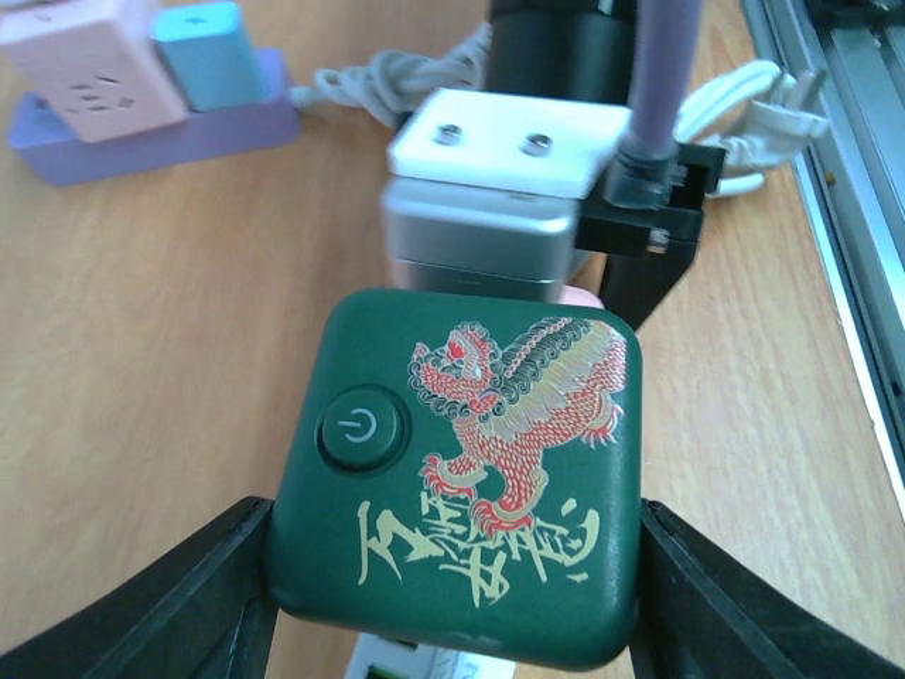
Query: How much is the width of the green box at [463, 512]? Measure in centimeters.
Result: 5.3 cm
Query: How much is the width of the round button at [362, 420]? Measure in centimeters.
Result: 1.2 cm
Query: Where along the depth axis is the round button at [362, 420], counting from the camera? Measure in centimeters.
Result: 8.4 cm
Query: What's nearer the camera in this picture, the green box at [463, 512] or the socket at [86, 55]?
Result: the green box
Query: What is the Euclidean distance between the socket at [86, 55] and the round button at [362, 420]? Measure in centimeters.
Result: 27.6 cm
